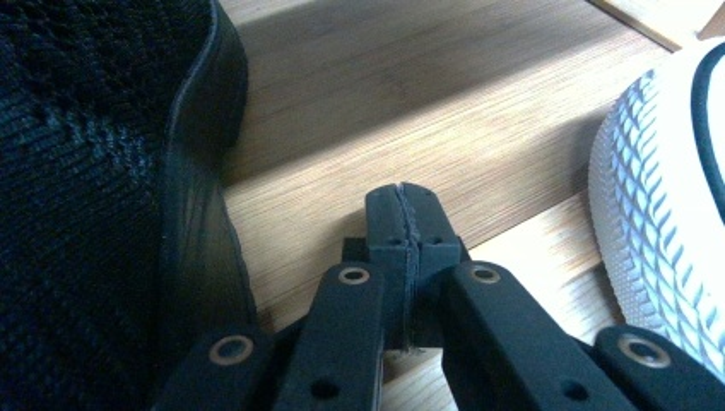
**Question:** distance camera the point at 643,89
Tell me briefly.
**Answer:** From where the picture was taken, the point at 643,89 is about 4 inches away.

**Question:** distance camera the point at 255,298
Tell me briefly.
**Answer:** From where the picture was taken, the point at 255,298 is about 4 inches away.

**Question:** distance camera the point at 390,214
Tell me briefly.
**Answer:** From where the picture was taken, the point at 390,214 is about 3 inches away.

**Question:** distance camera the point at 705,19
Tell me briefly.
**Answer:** From where the picture was taken, the point at 705,19 is about 7 inches away.

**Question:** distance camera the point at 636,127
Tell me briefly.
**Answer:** From where the picture was taken, the point at 636,127 is about 4 inches away.

